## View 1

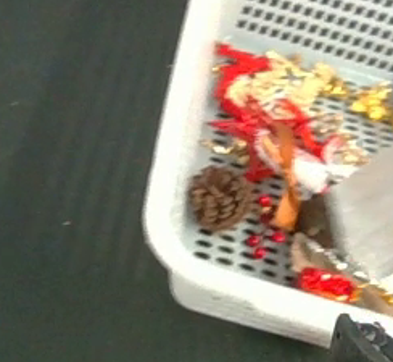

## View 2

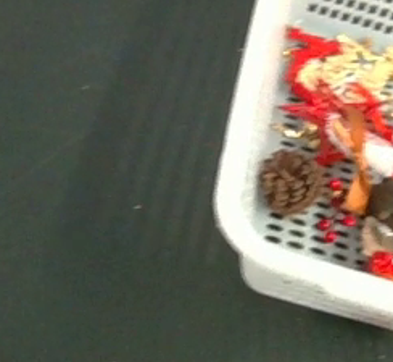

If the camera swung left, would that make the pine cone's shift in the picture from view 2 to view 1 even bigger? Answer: no
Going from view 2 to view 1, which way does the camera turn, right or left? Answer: right
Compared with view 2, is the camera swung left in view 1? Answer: no
